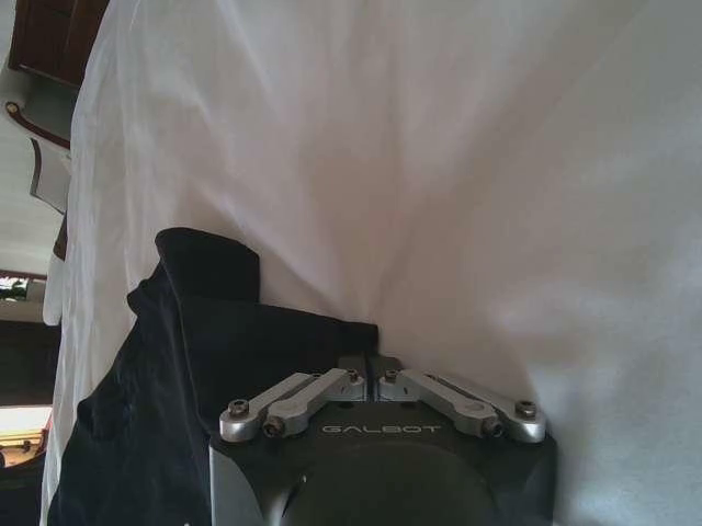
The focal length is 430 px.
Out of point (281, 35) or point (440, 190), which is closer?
point (440, 190)

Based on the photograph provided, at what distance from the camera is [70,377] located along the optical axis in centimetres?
63.6

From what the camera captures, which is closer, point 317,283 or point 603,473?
point 603,473

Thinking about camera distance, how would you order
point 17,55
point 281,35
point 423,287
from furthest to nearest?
point 17,55
point 281,35
point 423,287

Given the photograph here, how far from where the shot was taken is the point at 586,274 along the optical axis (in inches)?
4.19

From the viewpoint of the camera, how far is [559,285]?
4.38 inches

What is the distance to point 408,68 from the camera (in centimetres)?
17.8

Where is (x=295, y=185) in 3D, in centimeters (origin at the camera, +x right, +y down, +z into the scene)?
(-2.8, -4.5, 23.9)

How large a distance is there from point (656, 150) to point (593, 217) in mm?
19

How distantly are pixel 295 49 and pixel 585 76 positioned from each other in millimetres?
179

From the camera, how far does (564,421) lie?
10.8cm

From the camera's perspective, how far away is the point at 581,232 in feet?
0.36

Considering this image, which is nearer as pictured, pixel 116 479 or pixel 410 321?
pixel 410 321

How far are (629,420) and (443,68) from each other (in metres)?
0.13

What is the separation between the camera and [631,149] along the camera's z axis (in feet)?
0.33

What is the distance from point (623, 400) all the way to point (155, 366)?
1.090 feet

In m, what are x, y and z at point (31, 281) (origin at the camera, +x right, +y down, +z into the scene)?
(-2.974, 0.135, 4.038)

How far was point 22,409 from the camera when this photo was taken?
12.738 ft

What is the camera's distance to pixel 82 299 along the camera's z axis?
0.69 m

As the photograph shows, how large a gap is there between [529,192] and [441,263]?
0.129 feet

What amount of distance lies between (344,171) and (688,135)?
137mm

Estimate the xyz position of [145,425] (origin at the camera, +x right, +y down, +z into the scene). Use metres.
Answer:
(-0.162, 0.129, 0.346)

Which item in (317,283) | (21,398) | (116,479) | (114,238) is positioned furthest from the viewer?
(21,398)
